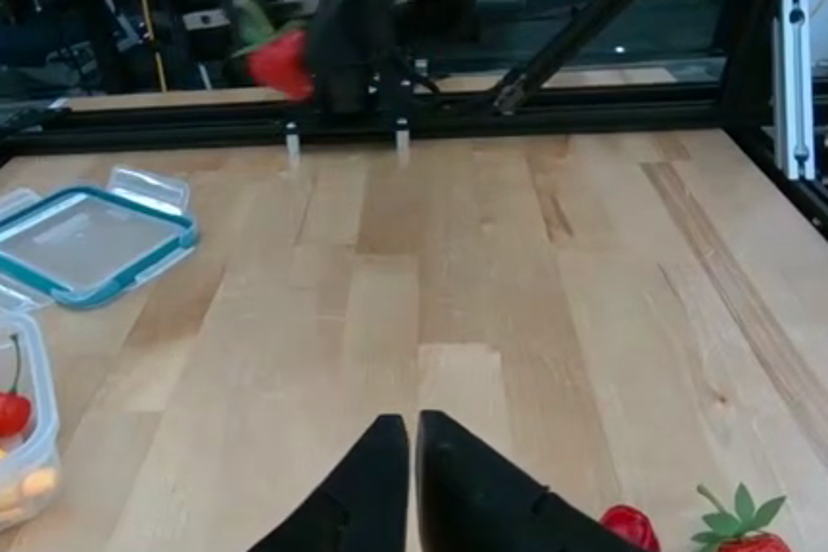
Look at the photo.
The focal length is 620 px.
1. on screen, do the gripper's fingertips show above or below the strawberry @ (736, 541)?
Above
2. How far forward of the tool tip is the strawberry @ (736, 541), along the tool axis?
3.9 inches
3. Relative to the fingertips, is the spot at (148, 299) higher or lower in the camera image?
Higher
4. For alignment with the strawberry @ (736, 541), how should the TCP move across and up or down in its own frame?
Right: 5.4 inches, then down: 3.9 inches
